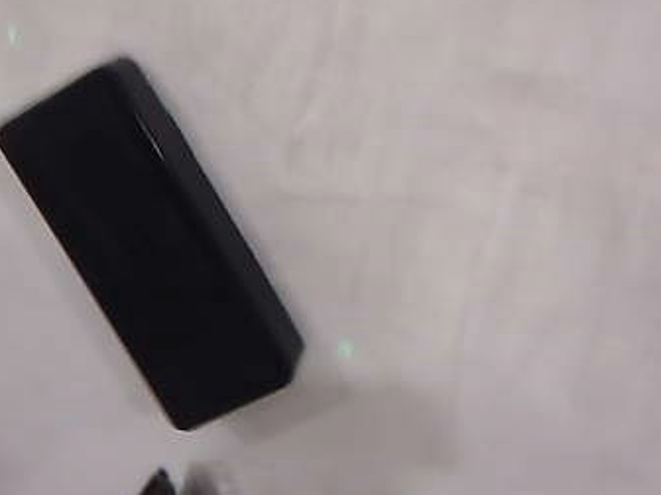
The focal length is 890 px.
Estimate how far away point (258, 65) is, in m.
0.300
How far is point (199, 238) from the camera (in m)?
0.291
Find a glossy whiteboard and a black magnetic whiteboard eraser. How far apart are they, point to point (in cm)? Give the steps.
Glossy whiteboard: pixel (561, 69), depth ≈ 28.0 cm
Black magnetic whiteboard eraser: pixel (150, 242), depth ≈ 29.5 cm
Gap across the image ≈ 14.2 cm
Depth gap = 29.5 - 28.0 = 1.5 cm
Straight-line distance = √(gap across the image² + depth gap²) = √(14.2² + 1.5²) = 14.3 cm
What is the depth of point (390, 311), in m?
0.309
